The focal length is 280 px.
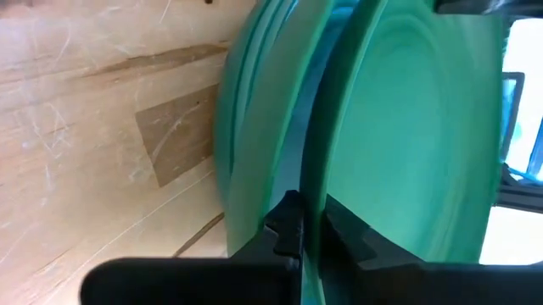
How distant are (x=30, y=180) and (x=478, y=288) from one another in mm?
136

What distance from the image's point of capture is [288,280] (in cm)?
3.5

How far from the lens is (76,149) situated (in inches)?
4.53

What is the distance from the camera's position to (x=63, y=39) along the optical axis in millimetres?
106

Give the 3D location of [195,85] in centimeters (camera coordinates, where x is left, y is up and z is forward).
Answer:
(4.8, 4.3, 16.9)

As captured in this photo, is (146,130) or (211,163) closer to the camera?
(146,130)

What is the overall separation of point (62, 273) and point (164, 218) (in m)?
0.053

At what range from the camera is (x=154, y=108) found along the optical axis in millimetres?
146

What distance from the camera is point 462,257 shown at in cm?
21.9

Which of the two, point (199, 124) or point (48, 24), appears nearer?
point (48, 24)

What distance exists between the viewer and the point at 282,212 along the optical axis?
8.1 centimetres

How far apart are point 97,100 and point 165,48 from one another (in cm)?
4.7

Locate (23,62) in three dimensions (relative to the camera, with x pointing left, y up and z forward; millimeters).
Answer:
(89, 33, 97)

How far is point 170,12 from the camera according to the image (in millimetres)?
147

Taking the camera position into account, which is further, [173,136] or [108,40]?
[173,136]

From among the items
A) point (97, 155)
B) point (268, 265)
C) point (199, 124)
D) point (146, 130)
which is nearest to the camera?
point (268, 265)

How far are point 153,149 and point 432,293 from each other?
0.144 meters

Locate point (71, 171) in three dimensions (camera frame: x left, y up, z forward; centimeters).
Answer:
(8.5, -0.7, 11.4)

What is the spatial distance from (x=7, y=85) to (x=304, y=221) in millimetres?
111

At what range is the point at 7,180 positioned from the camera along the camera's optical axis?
97 mm

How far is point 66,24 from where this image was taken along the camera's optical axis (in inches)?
4.19

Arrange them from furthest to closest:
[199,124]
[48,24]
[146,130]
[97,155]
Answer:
[199,124] → [146,130] → [97,155] → [48,24]
